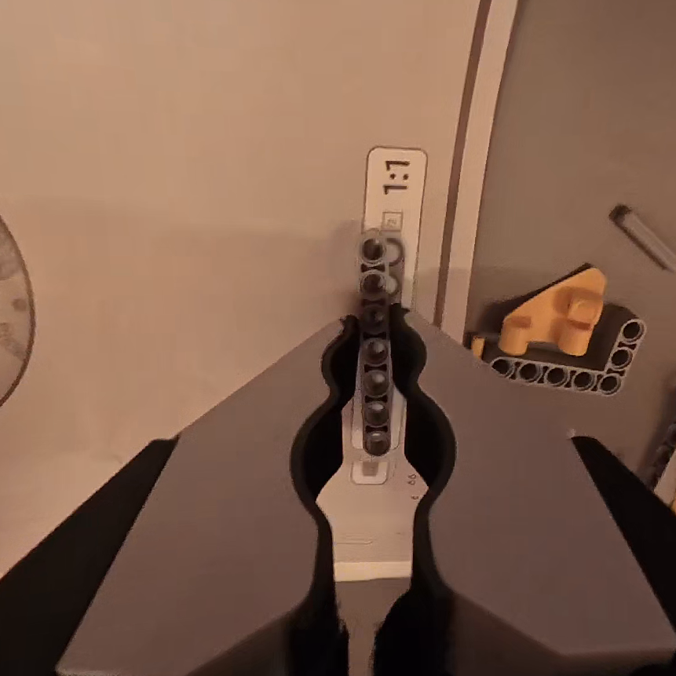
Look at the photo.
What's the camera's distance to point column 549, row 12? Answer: 13.7cm or so.
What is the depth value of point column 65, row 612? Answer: Its depth is about 7.0cm.
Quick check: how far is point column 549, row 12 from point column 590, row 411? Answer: About 10.5cm apart.
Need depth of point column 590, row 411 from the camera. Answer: Maybe 18.0cm.
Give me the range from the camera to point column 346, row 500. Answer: The camera is 18.6cm from point column 346, row 500.
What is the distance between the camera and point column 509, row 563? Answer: It's 7.3cm away.
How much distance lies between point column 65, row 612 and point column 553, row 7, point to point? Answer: It comes to 14.3cm.
